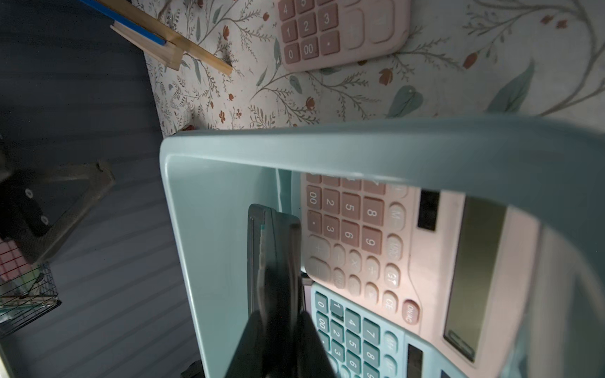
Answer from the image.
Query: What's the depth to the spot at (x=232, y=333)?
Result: 23.2 centimetres, roughly.
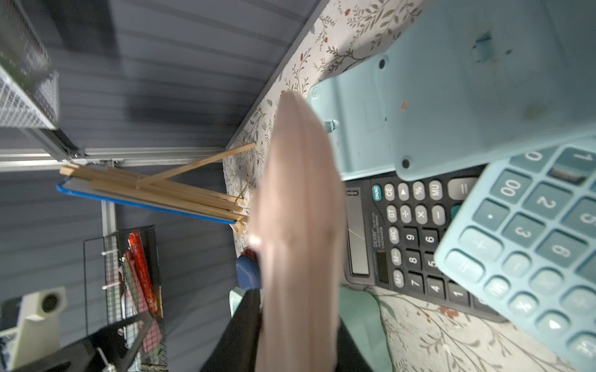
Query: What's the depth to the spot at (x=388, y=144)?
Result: 20.8 centimetres, roughly.
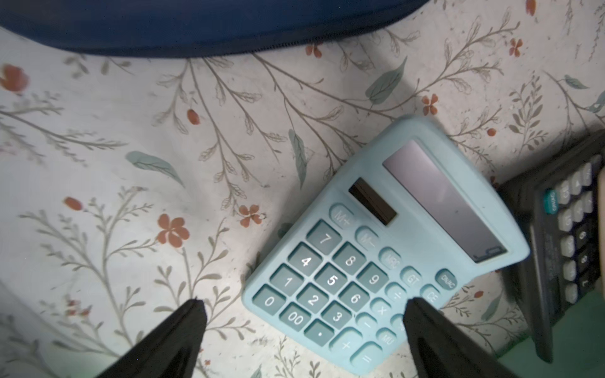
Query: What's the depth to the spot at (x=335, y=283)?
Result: 13.0 centimetres, roughly.
